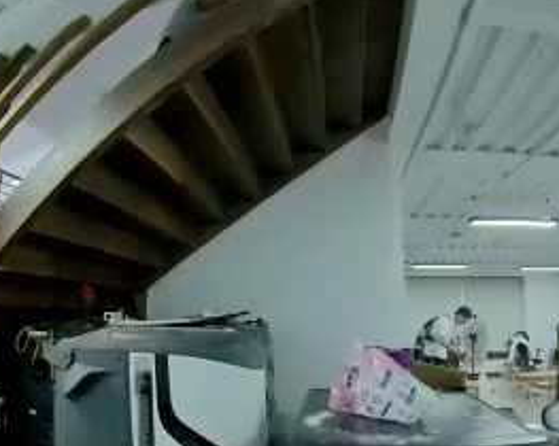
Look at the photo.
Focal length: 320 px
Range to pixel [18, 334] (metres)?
1.31 metres
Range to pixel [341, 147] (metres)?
2.21 metres
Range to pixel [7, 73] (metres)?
1.20 metres
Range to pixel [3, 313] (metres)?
1.31 metres
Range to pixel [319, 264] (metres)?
2.05 metres
